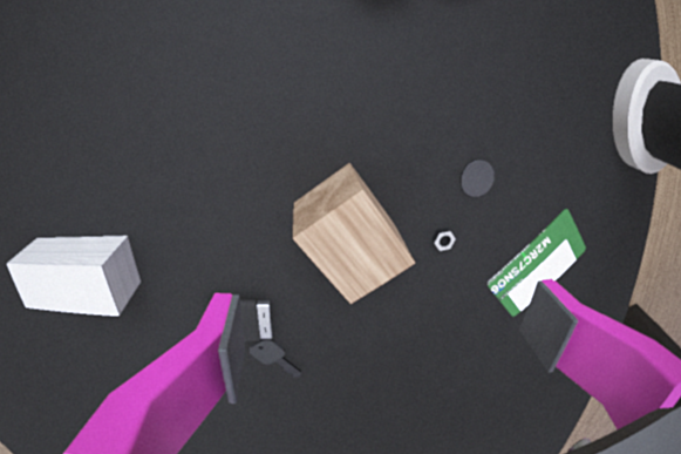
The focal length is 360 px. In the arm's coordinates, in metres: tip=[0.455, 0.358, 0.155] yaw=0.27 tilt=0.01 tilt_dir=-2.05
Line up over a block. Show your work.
Block: pixel (349, 235)
Going straight down, the gripper lands at: (365, 226)
Error right in the image ≈ -0.008 m
Error up in the image ≈ -0.005 m
Image right, in the arm's axes = (cos(yaw), sin(yaw)) = (cos(0.27), sin(0.27)) = (0.964, 0.267)
Image up, in the arm's axes = (-sin(yaw), cos(yaw)) = (-0.267, 0.964)
Move = error right × image right + error up × image up = -0.008 × (0.964, 0.267) + (-0.005) × (-0.267, 0.964) = (-0.006, -0.007) m
Target = tip + move = (0.455, 0.358) + (-0.006, -0.007) = (0.449, 0.351) m
Length of the move = √((-0.006)² + (-0.007)²) = 0.009 m
Lined up already (within 0.02 m)? 0.009 < 0.02, so yes
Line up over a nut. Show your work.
Nut: pixel (445, 242)
Going straight down, the gripper lands at: (365, 226)
Error right in the image ≈ 0.065 m
Error up in the image ≈ -0.034 m
Image right, in the arm's axes = (cos(yaw), sin(yaw)) = (cos(0.27), sin(0.27)) = (0.964, 0.267)
Image up, in the arm's axes = (-sin(yaw), cos(yaw)) = (-0.267, 0.964)
Move = error right × image right + error up × image up = 0.065 × (0.964, 0.267) + (-0.034) × (-0.267, 0.964) = (0.072, -0.015) m
Target = tip + move = (0.455, 0.358) + (0.072, -0.015) = (0.527, 0.343) m
Length of the move = √(0.072² + (-0.015)²) = 0.074 m
Lined up already (within 0.02 m)? 0.074 ≥ 0.02, so no
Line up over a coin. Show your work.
Coin: pixel (477, 177)
Going straight down, the gripper lands at: (365, 226)
Error right in the image ≈ 0.081 m
Error up in the image ≈ 0.011 m
Image right, in the arm's axes = (cos(yaw), sin(yaw)) = (cos(0.27), sin(0.27)) = (0.964, 0.267)
Image up, in the arm's axes = (-sin(yaw), cos(yaw)) = (-0.267, 0.964)
Move = error right × image right + error up × image up = 0.081 × (0.964, 0.267) + 0.011 × (-0.267, 0.964) = (0.075, 0.032) m
Target = tip + move = (0.455, 0.358) + (0.075, 0.032) = (0.530, 0.390) m
Length of the move = √(0.075² + 0.032²) = 0.082 m
Lined up already (within 0.02 m)? 0.082 ≥ 0.02, so no
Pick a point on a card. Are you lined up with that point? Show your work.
Card: pixel (538, 263)
Going straight down, the gripper lands at: (365, 226)
Error right in the image ≈ 0.154 m
Error up in the image ≈ -0.057 m
Image right, in the arm's axes = (cos(yaw), sin(yaw)) = (cos(0.27), sin(0.27)) = (0.964, 0.267)
Image up, in the arm's axes = (-sin(yaw), cos(yaw)) = (-0.267, 0.964)
Move = error right × image right + error up × image up = 0.154 × (0.964, 0.267) + (-0.057) × (-0.267, 0.964) = (0.164, -0.014) m
Target = tip + move = (0.455, 0.358) + (0.164, -0.014) = (0.619, 0.344) m
Length of the move = √(0.164² + (-0.014)²) = 0.165 m
Lined up (within 0.02 m)? 0.165 ≥ 0.02, so no
